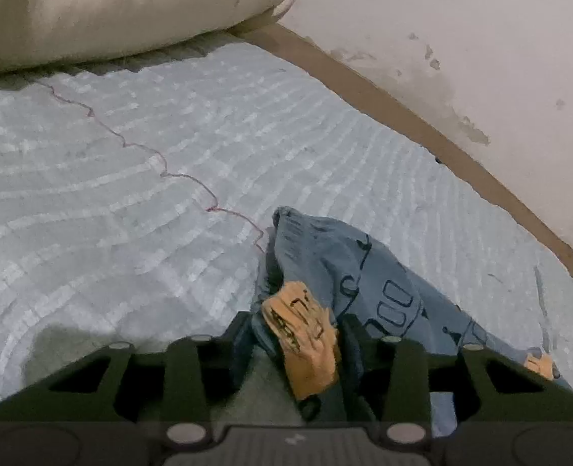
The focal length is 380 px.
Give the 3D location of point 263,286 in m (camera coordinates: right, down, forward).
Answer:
(-0.011, 0.026, 0.181)

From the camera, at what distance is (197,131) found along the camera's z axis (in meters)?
0.281

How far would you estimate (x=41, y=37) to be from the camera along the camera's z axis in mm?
198

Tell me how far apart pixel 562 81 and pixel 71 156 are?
1474mm

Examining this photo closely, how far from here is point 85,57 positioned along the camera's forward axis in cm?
25.9

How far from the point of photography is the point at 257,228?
21.9cm

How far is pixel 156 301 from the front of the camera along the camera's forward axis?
141mm

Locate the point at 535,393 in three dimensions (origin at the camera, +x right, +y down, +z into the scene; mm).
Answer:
(54, 35, 62)

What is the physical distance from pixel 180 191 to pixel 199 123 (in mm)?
102

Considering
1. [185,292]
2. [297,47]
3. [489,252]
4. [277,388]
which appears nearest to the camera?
[277,388]

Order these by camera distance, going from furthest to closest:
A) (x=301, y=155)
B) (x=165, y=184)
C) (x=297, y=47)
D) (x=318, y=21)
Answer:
1. (x=318, y=21)
2. (x=297, y=47)
3. (x=301, y=155)
4. (x=165, y=184)

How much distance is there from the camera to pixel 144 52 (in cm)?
34.3

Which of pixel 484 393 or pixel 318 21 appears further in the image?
pixel 318 21

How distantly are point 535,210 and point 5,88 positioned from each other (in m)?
1.561

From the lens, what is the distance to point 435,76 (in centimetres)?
119.2

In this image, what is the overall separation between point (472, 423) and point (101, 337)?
0.112 m

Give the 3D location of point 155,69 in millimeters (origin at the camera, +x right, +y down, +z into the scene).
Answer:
(-133, -166, 339)

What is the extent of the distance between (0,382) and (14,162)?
0.108 m

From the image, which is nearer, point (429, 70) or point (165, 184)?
point (165, 184)

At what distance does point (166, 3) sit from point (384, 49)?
3.727ft

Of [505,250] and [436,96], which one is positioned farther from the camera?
[436,96]

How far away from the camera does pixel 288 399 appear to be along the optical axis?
0.129 metres

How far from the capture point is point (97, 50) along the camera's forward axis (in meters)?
0.265
